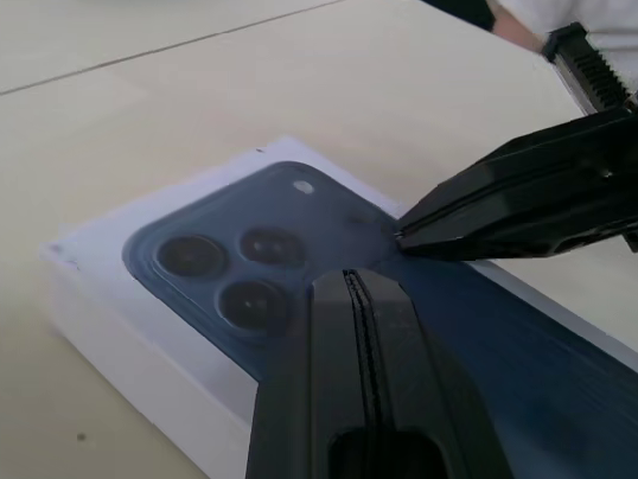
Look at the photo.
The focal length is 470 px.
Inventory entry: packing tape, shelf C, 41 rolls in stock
farther from camera: the white box @ [152, 361] than point [604, 235]? Reply YES or NO. Answer: NO
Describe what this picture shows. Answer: Two black gripper fingers are held over a white box with a dark blue phone pictured on its lid, lying on a pale tabletop.
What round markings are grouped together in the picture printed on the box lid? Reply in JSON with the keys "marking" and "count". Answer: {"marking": "camera lens circles", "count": 3}
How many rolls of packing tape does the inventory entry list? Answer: The entry lists 41 rolls of packing tape.
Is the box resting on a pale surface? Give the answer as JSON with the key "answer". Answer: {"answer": "yes"}
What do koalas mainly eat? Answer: Koalas mainly eat eucalyptus leaves.
